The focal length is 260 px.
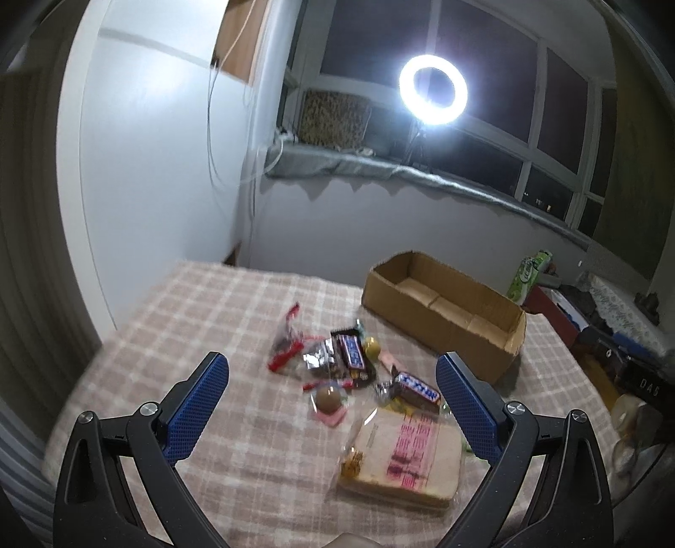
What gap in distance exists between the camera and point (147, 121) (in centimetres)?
24.5

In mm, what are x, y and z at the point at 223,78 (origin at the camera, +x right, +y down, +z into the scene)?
(-242, -450, 409)

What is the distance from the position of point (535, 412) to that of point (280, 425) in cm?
34.2

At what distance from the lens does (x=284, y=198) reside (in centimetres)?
79.6

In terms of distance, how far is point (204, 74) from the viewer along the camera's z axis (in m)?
0.331

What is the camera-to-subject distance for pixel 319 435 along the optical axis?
0.217 meters

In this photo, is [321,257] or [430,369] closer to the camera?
[430,369]

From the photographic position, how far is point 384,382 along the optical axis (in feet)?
0.956

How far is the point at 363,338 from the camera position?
12.48 inches

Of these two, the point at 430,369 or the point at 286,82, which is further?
the point at 286,82

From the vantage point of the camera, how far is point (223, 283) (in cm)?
40.6

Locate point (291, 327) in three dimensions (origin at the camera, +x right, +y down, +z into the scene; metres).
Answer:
(-0.049, 0.056, 0.305)

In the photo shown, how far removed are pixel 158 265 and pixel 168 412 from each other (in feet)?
1.346

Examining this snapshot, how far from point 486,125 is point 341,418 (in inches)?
70.33

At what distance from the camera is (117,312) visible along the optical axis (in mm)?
274

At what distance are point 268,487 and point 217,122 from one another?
64.3cm

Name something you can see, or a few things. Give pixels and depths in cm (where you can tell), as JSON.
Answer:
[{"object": "bagged bread slice", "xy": [405, 458], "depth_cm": 17.2}, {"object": "checked tablecloth", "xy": [203, 329], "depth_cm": 30.9}, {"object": "ring light", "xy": [433, 96]}, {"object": "red-and-clear packet", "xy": [287, 342]}, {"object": "empty open cardboard box", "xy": [443, 314]}, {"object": "white cabinet", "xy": [160, 169], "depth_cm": 32.3}]

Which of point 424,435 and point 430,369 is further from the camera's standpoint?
point 430,369
